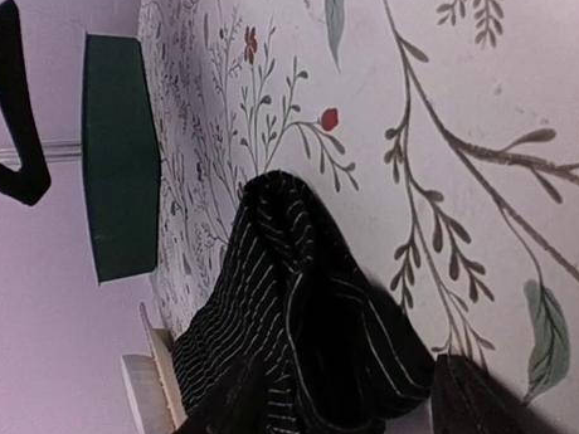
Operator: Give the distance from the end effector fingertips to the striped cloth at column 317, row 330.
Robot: 0.7 inches.
